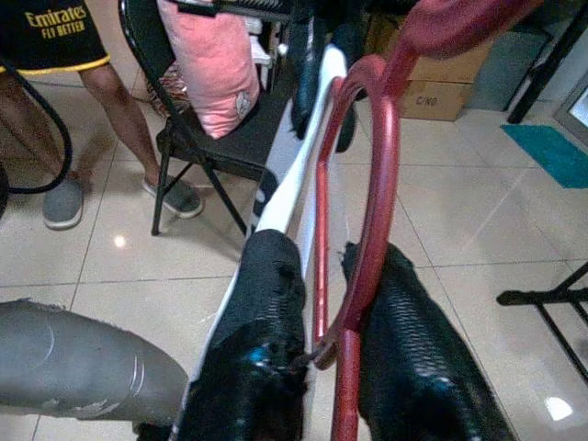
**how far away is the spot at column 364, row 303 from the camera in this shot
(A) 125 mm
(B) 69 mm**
B

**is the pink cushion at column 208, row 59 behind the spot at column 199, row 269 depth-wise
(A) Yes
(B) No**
B

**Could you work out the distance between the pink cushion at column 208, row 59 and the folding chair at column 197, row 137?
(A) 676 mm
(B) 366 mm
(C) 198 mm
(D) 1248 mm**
C

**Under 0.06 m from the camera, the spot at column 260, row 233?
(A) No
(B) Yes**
A

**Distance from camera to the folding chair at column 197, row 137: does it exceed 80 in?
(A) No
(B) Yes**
A

